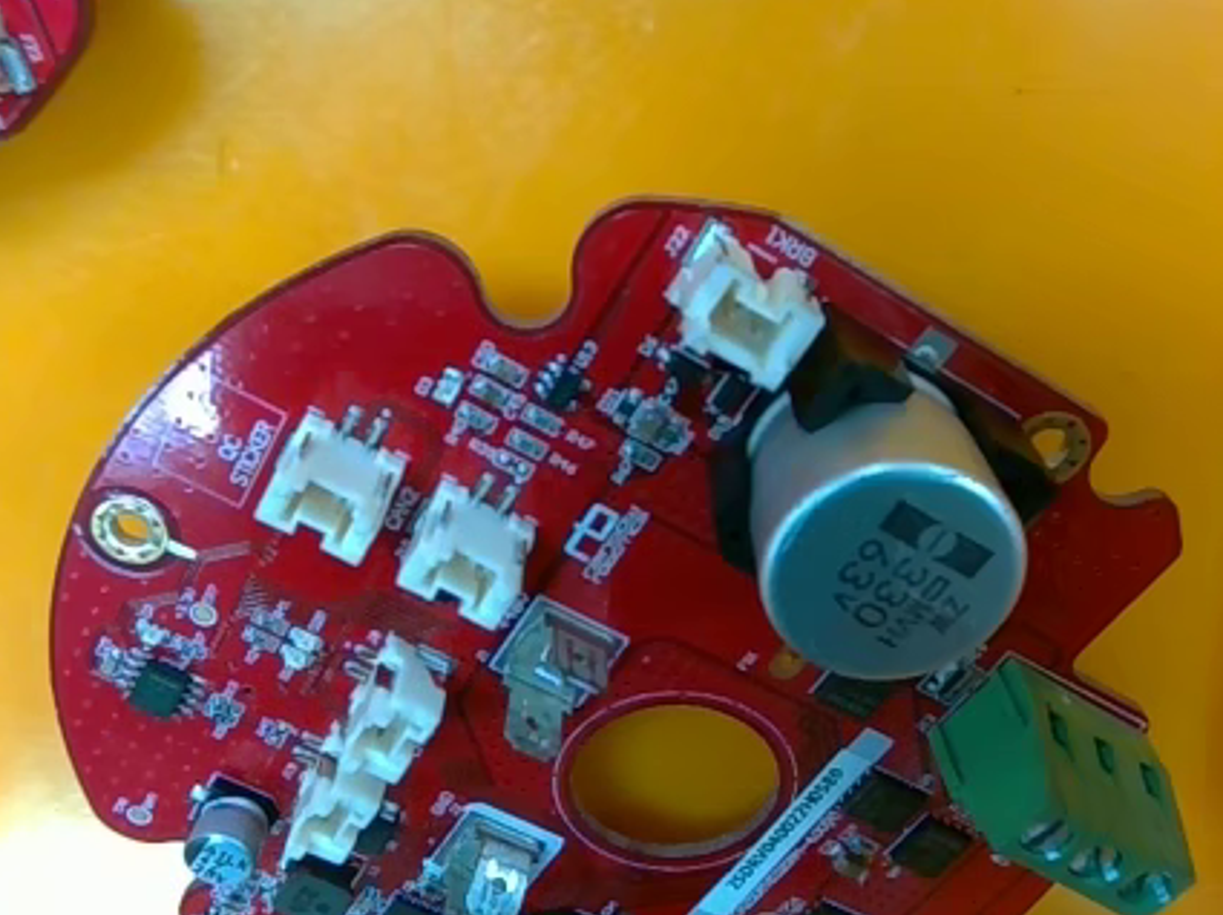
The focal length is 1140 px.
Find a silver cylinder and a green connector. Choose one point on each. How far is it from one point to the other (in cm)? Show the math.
Silver cylinder: at (893, 539), depth ≈ 7.4 cm
Green connector: at (1040, 775), depth ≈ 8.7 cm
Gap in the image plane ≈ 2.4 cm
Depth gap = 8.7 - 7.4 = 1.3 cm
Distance = sqrt(gap in the image plane^2 + depth gap^2) = sqrt(2.4^2 + 1.3^2) = 2.7 cm
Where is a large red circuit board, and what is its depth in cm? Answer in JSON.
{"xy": [418, 332], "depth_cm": 8.4}
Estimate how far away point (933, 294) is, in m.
0.096
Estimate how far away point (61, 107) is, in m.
0.093
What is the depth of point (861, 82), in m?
0.091
